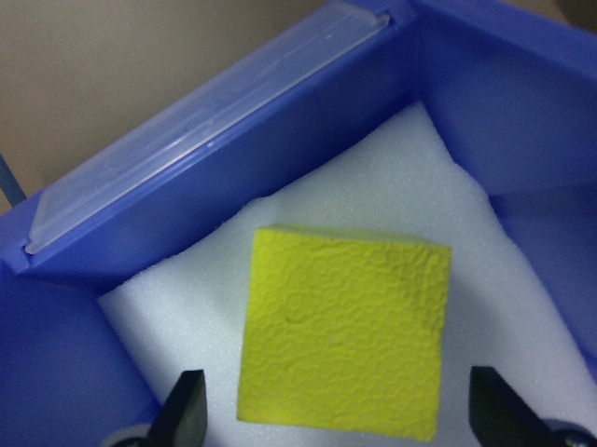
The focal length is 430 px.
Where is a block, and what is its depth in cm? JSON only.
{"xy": [345, 323], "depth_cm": 12.7}
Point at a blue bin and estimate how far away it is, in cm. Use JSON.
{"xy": [505, 78], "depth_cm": 12.5}
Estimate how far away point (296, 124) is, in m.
0.165
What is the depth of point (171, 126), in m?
0.166
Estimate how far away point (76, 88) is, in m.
0.227
